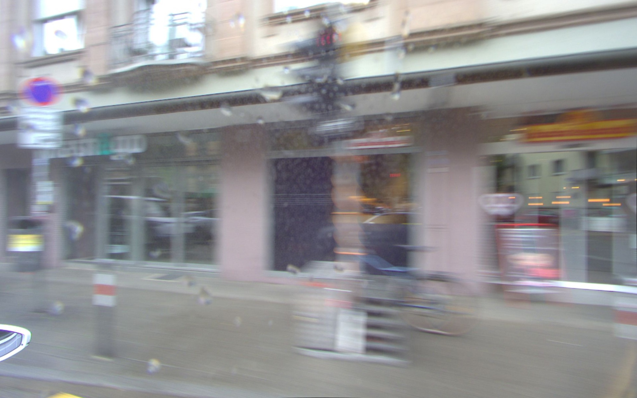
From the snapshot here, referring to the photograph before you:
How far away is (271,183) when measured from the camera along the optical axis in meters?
6.25

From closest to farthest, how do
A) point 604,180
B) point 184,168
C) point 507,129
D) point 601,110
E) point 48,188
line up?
1. point 601,110
2. point 184,168
3. point 48,188
4. point 507,129
5. point 604,180

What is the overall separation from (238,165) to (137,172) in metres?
2.96

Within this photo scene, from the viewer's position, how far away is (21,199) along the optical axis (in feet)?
29.1

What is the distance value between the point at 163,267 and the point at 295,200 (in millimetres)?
3297

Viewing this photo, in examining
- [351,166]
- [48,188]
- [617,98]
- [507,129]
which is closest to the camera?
[351,166]

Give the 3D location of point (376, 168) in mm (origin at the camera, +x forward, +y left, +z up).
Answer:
(12340, -2196, 1316)

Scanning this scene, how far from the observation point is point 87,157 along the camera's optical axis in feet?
25.2

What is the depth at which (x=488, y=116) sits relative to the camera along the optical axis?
17.4 ft

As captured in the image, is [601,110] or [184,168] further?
[184,168]

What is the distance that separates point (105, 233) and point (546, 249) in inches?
340

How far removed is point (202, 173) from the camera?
12.6 meters

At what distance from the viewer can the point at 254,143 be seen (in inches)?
251

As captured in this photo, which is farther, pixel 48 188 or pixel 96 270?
pixel 48 188

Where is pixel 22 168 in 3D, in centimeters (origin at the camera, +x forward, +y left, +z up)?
(857, 780, 93)

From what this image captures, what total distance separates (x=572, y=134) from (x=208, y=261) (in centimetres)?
759

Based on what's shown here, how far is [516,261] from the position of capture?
4697 millimetres

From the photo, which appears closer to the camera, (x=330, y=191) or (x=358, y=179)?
(x=330, y=191)

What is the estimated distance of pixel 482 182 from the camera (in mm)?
5153

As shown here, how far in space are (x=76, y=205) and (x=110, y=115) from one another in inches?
132

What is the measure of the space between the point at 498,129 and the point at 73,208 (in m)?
11.3

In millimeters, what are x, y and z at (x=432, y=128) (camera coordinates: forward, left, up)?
(5309, -1855, 1204)

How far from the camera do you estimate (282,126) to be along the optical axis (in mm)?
6187
